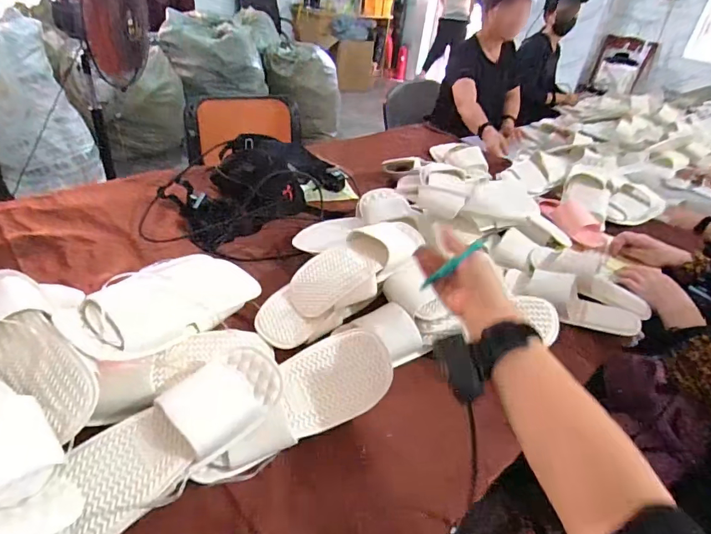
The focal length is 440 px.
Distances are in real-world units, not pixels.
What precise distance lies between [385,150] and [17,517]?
127.0 cm

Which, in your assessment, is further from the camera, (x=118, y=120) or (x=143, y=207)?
(x=118, y=120)

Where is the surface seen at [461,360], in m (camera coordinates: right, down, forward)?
(0.108, 0.096, 0.450)

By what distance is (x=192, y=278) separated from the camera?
0.591 m

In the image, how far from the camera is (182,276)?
0.579 meters

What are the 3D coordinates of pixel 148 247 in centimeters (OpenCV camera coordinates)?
(-38.3, -3.6, 81.2)

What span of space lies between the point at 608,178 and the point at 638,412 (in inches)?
25.02

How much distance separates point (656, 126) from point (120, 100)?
8.651 ft

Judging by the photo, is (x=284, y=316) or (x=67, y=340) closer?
(x=67, y=340)

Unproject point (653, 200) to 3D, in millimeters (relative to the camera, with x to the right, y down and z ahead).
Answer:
(776, -173, 1145)

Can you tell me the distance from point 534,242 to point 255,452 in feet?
2.365

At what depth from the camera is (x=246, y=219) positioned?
0.920 meters

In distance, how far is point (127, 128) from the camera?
8.263 ft

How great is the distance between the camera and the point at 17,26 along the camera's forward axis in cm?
207.9

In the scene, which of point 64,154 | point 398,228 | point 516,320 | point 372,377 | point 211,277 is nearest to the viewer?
point 516,320

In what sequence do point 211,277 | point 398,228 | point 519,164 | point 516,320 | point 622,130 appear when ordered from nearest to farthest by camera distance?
1. point 516,320
2. point 211,277
3. point 398,228
4. point 519,164
5. point 622,130

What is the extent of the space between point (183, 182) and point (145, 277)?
0.461 metres

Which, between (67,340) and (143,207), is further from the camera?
(143,207)

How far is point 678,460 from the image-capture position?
0.790 meters

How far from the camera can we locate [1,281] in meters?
0.546

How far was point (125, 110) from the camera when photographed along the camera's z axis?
8.103ft

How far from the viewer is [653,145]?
1.791m

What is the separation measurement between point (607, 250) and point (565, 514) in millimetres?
806
